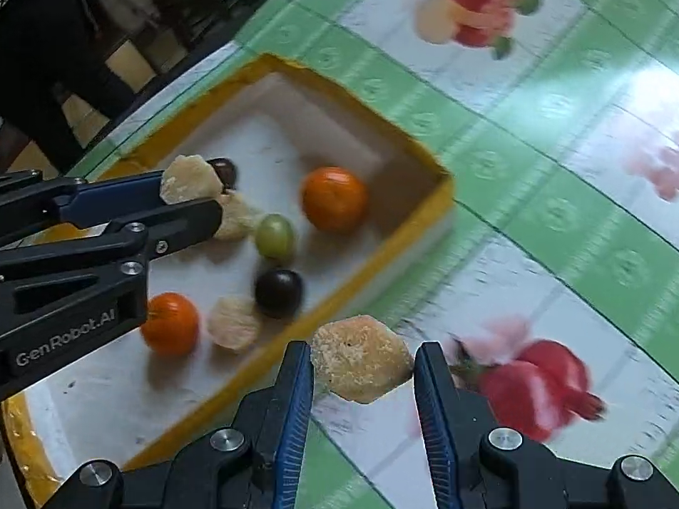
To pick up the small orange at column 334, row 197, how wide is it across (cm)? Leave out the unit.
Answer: 3.6
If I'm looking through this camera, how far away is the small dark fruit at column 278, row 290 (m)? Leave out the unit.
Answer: 0.223
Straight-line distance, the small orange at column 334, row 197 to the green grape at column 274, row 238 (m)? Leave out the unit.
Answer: 0.041
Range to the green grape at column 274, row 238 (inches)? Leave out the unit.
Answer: 9.4
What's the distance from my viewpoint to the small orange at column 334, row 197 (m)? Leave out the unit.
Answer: 0.228
